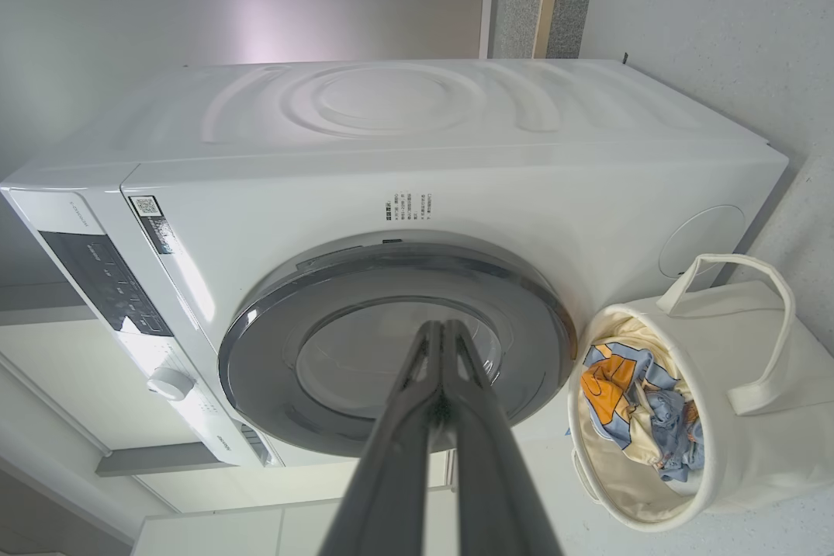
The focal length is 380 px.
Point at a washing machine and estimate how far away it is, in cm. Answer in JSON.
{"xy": [288, 209], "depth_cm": 38.1}
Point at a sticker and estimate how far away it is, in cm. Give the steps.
Position in the image: (406, 205)
Endpoints: (384, 206), (432, 206)
Size in the image = 432 - 384 = 48 px
Physical size ≈ 5.0 cm
Depth = focal length · physical size / size in the image = 380 · 5.0 / 48 = 39.6 cm
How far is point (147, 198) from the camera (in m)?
0.360
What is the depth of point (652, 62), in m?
0.679
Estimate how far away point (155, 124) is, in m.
0.463
